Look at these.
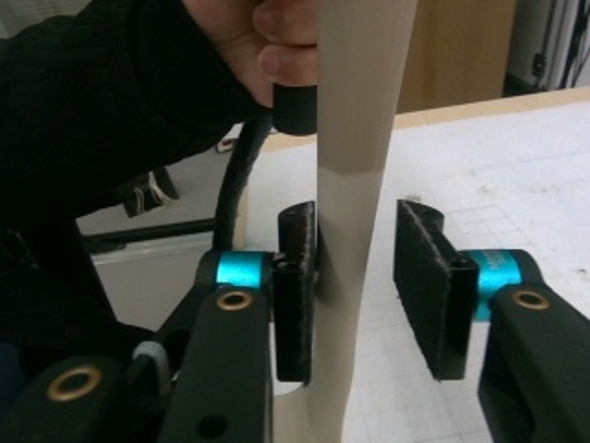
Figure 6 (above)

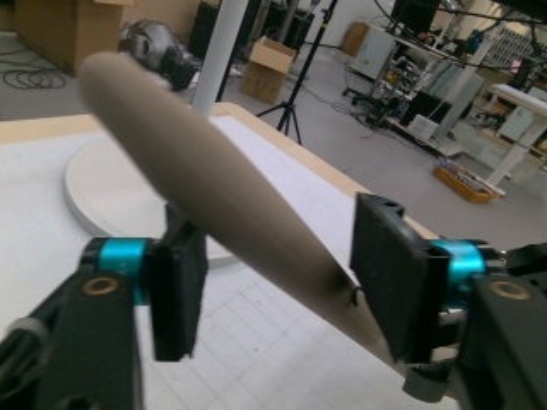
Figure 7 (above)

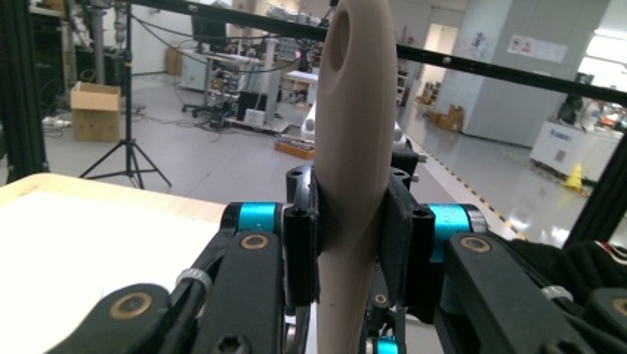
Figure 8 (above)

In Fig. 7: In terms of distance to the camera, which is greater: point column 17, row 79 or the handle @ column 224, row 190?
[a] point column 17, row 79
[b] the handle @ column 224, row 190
a
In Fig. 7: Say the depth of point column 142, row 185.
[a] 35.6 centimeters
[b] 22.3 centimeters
a
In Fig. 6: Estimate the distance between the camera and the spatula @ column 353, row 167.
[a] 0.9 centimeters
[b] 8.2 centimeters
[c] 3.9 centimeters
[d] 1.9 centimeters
b
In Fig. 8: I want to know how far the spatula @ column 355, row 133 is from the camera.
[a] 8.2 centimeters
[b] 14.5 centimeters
a
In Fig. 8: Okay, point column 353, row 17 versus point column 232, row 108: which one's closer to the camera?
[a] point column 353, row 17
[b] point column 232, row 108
a
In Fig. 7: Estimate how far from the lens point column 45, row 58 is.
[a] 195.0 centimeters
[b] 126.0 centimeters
a
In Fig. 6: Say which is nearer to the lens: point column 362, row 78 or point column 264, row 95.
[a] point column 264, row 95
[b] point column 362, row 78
b
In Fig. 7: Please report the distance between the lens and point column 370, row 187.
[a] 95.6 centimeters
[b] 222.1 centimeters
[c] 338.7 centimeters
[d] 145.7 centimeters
b
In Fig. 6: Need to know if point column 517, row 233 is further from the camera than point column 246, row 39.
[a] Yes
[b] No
a
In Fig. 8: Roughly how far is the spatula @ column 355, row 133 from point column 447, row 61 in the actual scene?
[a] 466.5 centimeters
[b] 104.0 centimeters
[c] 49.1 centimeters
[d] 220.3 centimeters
b
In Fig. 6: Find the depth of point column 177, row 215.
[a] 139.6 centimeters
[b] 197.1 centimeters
b
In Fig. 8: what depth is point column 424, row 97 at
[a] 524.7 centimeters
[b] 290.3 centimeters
a
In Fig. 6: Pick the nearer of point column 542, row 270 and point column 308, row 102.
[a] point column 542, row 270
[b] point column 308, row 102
b
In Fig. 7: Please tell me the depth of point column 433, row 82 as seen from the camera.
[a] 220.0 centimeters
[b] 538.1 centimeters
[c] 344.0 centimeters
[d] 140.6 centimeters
c
